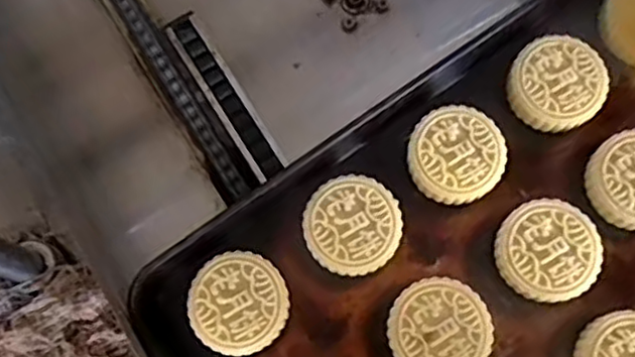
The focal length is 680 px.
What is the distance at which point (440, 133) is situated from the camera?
1.661 feet

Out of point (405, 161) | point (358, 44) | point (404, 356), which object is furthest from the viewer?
point (358, 44)

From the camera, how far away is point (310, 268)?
50.2 centimetres

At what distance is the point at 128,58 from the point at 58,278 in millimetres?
205

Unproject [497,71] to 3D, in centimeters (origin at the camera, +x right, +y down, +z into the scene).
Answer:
(14.2, -8.5, 53.2)

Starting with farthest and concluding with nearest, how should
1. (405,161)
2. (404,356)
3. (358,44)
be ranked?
(358,44), (405,161), (404,356)

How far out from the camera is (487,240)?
0.511m

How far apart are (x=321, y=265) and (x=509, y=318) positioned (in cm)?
14.2

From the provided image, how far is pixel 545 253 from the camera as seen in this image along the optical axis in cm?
48.2

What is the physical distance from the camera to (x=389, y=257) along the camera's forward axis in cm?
48.6

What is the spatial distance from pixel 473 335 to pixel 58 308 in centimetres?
29.7

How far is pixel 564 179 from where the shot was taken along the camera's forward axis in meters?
0.521

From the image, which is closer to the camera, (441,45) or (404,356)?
(404,356)

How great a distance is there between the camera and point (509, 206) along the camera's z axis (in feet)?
1.692

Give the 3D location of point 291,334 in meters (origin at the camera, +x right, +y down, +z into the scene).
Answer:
(-0.019, 0.115, 0.497)

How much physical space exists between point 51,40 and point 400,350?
1.354 feet

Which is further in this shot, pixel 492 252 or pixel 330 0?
pixel 330 0

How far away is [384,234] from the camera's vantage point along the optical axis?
488 millimetres

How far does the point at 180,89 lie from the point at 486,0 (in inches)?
10.96

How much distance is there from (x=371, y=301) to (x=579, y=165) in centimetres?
19.2

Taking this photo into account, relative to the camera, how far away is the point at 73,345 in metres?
0.499

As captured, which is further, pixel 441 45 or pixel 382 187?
pixel 441 45

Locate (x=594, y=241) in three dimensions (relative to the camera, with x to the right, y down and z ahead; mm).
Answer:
(197, 45, 481)
